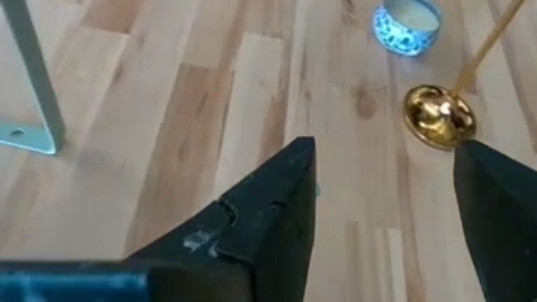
Query: In gripper-forward terms, how far away is the blue-patterned cup @ (406, 16) from the tips?
Options: 37 cm | 56 cm | 25 cm
Result: 37 cm
Query: Looking down from my wrist, is the blue-patterned cup @ (406, 16) off to my left?
Options: Yes | No
Result: No
Query: Before grasping the shiny gold-brass candlestick @ (440, 118), should you move the gripper right?
Options: Yes | No
Result: Yes
Query: How far forward until the jaws are level with the shiny gold-brass candlestick @ (440, 118)?
Options: 56 cm | 29 cm
Result: 29 cm
